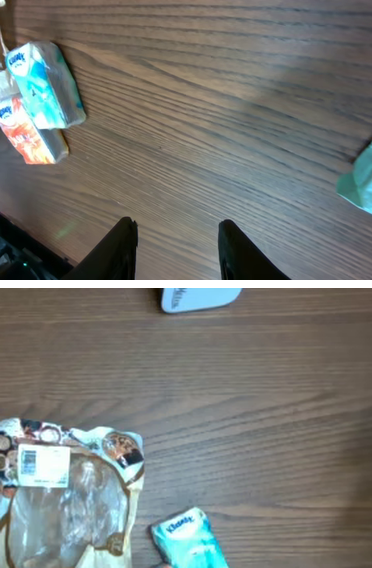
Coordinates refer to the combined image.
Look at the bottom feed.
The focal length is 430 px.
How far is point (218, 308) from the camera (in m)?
0.482
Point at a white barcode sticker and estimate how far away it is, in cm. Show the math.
Position in the image: (42, 465)
Opposite edges: (17, 465), (69, 467)
Size in the image = √((69 − 17)² + (467 − 465)²) = 52 px
Actual size ≈ 5.0 cm
Depth = focal length × actual size / size in the image = 430 × 5.0 / 52 = 41.3 cm
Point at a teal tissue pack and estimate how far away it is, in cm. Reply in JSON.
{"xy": [190, 550], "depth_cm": 41.3}
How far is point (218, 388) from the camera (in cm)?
46.9
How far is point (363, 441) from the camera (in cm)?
47.3
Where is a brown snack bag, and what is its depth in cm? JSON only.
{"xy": [54, 550], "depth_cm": 41.0}
